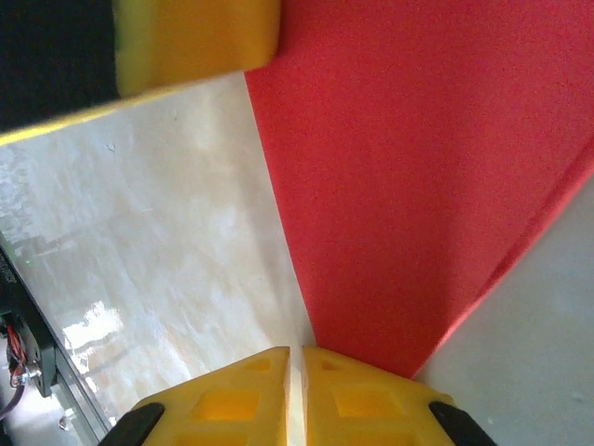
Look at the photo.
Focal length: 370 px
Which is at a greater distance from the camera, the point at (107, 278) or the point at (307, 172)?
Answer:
point at (107, 278)
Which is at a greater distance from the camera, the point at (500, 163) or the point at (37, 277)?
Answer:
point at (37, 277)
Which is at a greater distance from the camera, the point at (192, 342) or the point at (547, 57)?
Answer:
point at (192, 342)
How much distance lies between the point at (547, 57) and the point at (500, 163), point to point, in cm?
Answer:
1.5
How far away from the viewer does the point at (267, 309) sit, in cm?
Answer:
10.1
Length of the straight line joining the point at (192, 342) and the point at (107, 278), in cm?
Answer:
7.1
